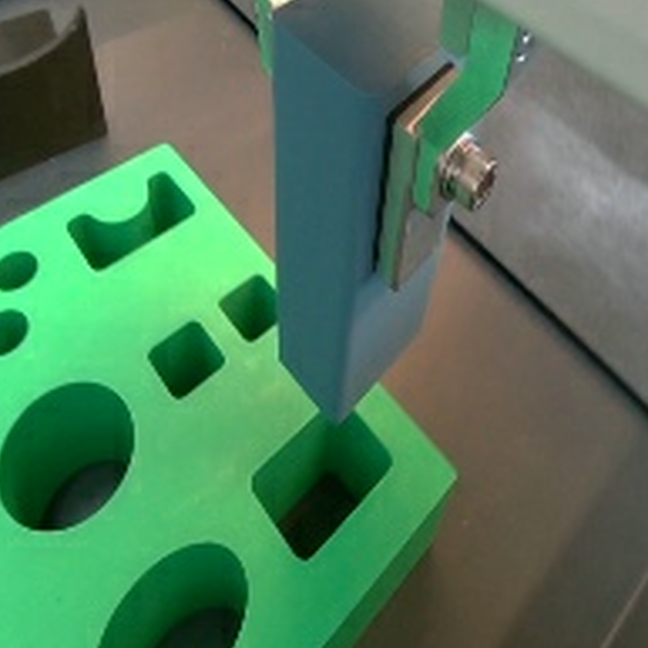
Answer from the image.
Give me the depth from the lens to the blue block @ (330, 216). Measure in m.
0.139m
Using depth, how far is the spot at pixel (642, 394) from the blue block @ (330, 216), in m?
0.249m
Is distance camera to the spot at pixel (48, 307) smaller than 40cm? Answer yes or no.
yes
